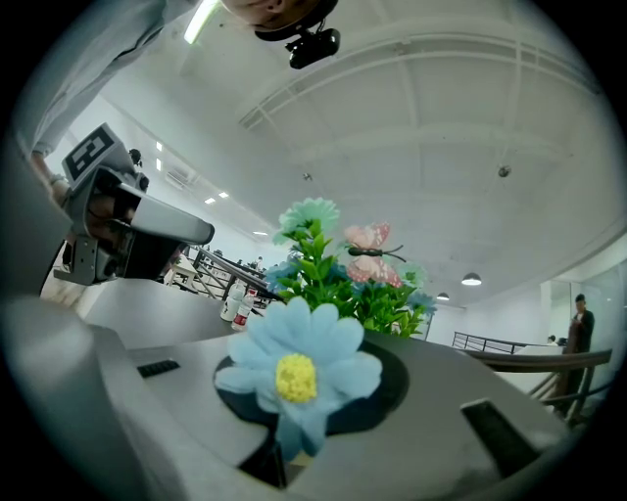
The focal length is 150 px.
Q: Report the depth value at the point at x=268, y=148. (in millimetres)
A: Approx. 2765 mm.
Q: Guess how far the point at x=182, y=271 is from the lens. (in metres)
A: Approx. 1.360 m.
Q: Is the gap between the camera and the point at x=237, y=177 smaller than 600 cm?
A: Yep.
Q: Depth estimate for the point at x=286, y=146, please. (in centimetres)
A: Approx. 277.3 cm.
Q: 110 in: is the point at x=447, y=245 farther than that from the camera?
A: Yep.
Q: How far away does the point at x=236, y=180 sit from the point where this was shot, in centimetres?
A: Approx. 264.0 cm.
